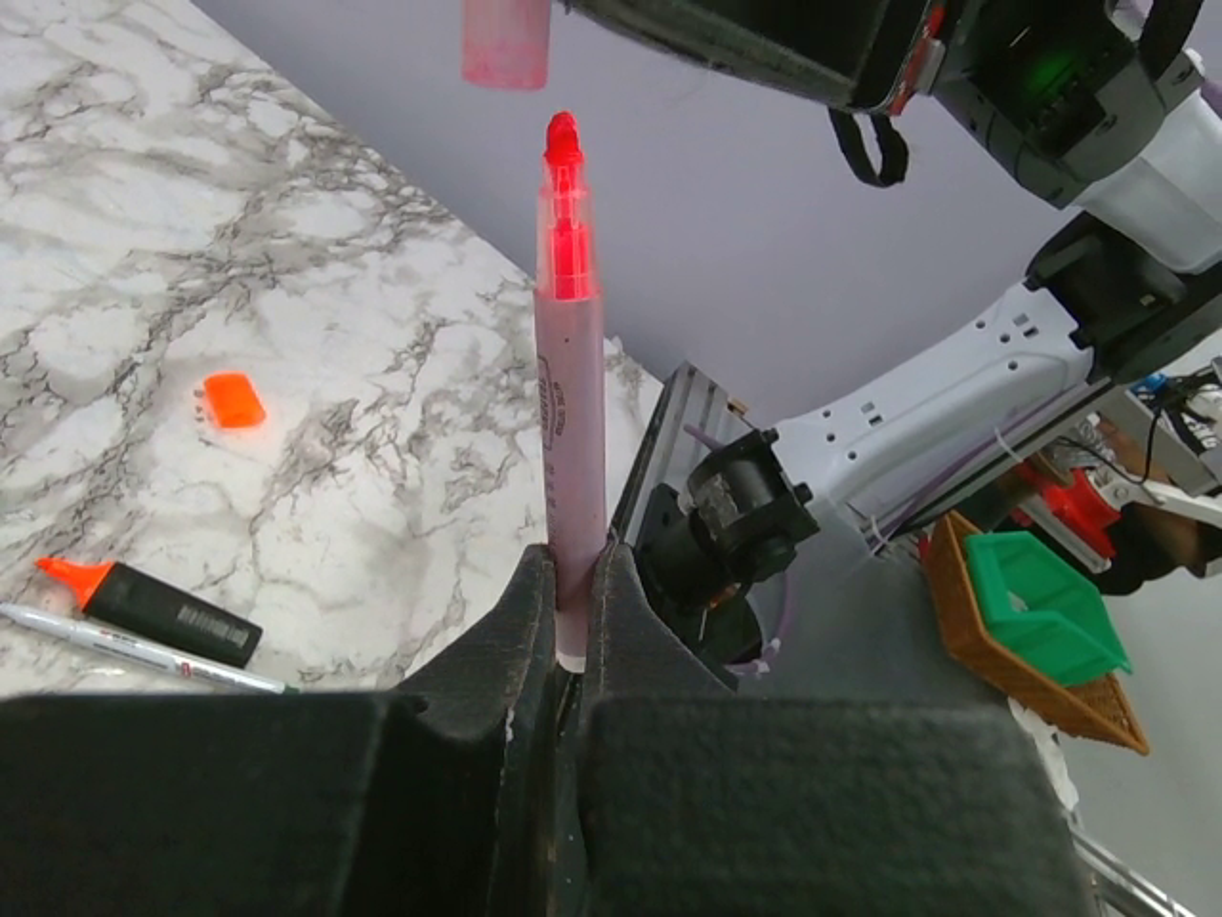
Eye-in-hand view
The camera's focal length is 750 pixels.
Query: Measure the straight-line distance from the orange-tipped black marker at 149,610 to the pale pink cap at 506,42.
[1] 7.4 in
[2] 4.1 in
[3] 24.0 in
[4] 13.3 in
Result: 4
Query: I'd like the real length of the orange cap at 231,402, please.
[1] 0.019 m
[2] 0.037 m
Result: 2
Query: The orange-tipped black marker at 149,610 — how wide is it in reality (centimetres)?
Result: 2.6 cm
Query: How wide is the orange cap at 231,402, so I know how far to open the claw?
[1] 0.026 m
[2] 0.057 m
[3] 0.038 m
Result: 1
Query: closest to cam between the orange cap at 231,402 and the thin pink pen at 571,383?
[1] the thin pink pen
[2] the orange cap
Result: 1
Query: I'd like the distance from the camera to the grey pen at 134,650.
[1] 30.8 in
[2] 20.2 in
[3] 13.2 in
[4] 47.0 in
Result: 3
